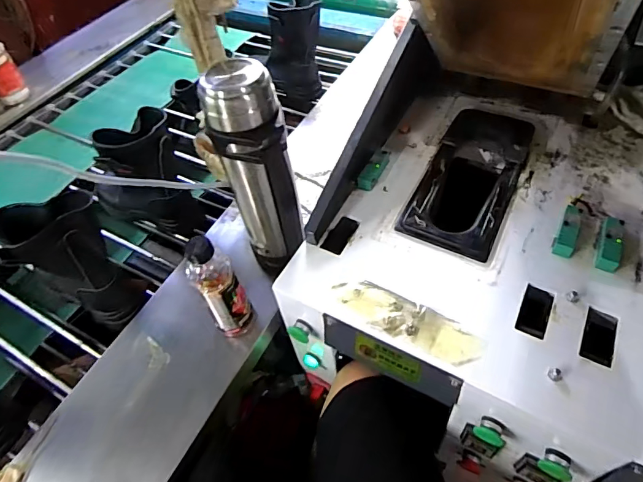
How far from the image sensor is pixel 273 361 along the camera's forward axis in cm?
134.7

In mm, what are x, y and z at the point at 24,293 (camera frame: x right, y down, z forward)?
(-843, 144, 1284)

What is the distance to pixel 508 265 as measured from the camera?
2.113 feet

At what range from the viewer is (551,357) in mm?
561

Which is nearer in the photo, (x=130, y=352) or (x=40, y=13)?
(x=130, y=352)

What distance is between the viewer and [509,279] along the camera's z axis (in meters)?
0.633

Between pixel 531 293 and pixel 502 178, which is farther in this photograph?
pixel 502 178

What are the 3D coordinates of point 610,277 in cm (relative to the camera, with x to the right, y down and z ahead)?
(41.1, 5.0, 61.6)

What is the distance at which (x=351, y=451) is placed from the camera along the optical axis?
2.150ft

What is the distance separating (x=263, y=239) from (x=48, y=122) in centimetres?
88.6

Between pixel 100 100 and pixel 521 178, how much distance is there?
121.3 centimetres

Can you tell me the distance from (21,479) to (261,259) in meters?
0.474

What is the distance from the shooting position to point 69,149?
1.184 metres

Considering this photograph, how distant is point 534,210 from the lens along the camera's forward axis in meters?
0.697

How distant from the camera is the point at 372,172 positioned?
2.498 feet

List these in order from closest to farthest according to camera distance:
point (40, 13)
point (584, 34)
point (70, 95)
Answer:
1. point (584, 34)
2. point (70, 95)
3. point (40, 13)

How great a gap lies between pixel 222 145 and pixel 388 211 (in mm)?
288

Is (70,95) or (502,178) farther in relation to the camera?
(70,95)

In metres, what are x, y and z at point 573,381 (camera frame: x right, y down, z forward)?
(0.310, 0.171, 0.545)

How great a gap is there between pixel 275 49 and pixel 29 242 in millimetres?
756

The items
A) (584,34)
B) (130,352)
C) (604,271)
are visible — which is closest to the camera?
(584,34)

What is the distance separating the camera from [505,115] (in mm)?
829

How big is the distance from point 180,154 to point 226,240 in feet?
0.646
